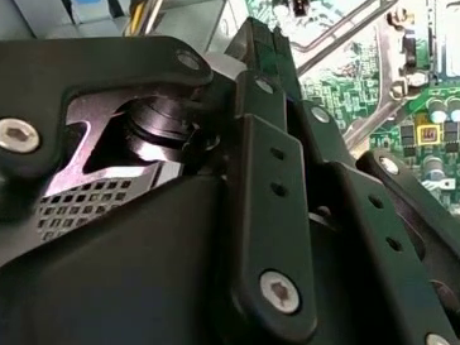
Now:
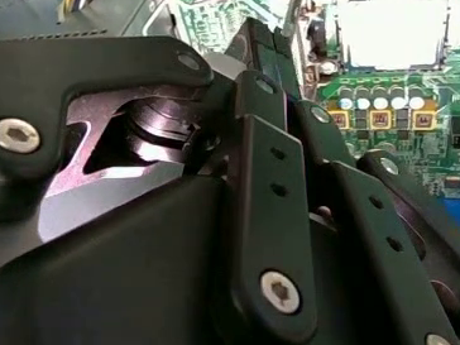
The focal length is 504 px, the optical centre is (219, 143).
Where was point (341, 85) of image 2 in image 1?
[431, 96]
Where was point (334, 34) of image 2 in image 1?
[426, 43]
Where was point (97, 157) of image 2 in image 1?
on the gripper
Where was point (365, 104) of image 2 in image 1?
out of view
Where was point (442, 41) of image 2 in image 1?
out of view
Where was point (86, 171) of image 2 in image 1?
on the gripper
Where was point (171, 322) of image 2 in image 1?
on the gripper
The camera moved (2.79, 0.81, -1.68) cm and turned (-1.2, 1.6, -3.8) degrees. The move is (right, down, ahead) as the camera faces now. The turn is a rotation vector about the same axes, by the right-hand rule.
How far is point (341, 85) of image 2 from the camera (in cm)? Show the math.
Same point in image 1: (431, 96)
Lens distortion: small
Without the rotation = (431, 96) rotated by (1.2, -1.6, 3.8) degrees = (418, 100)
Disparity in x = 418 - 341 = 77 px
Pixels from centre = 418 - 219 = 199 px
Depth = (focal length · move right - pixels from centre · move ahead) / disparity = (504 · 2.79 - 199 · (-1.68)) / 77 = (1406.16 - (-334.32)) / 77 = 1740.48 / 77 = 22.6 cm
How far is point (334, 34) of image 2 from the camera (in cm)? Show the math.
Same point in image 1: (426, 43)
Lens distortion: small
Without the rotation = (426, 43) rotated by (1.2, -1.6, 3.8) degrees = (417, 47)
Disparity in x = 417 - 334 = 83 px
Pixels from centre = 417 - 219 = 198 px
Depth = (focal length · move right - pixels from centre · move ahead) / disparity = (504 · 2.79 - 198 · (-1.68)) / 83 = (1406.16 - (-332.64)) / 83 = 1738.8 / 83 = 20.9 cm
